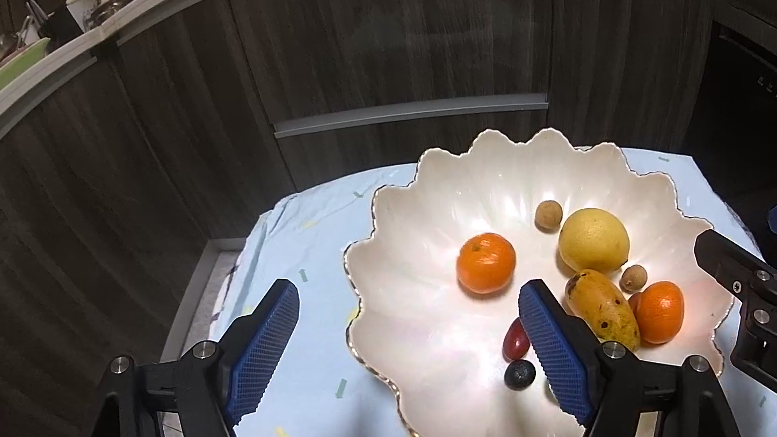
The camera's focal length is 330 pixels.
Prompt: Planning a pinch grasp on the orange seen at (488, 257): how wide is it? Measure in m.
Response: 0.045 metres

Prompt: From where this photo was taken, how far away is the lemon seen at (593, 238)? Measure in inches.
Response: 8.4 inches

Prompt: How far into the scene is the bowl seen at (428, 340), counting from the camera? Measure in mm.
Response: 218 millimetres

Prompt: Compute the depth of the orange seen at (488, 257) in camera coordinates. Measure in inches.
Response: 9.2 inches

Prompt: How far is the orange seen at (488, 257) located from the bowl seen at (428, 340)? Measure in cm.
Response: 7.4 centimetres

